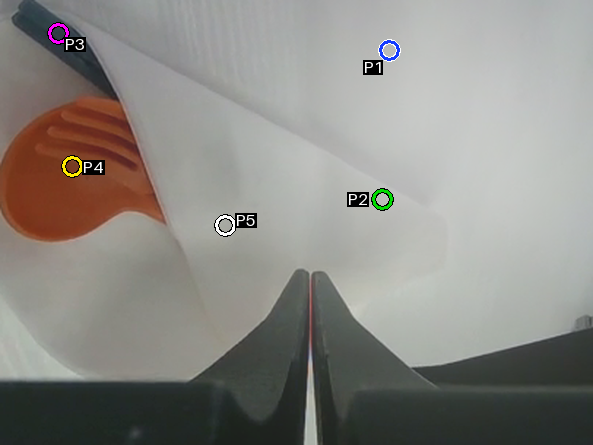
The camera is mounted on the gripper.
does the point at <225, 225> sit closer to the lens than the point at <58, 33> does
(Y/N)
N
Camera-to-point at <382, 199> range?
Approx. 9.8 inches
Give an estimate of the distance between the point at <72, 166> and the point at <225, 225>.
Approx. 2.4 inches
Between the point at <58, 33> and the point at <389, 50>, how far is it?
Approx. 4.5 inches
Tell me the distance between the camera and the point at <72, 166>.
Approx. 6.4 inches
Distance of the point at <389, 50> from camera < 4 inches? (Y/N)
N
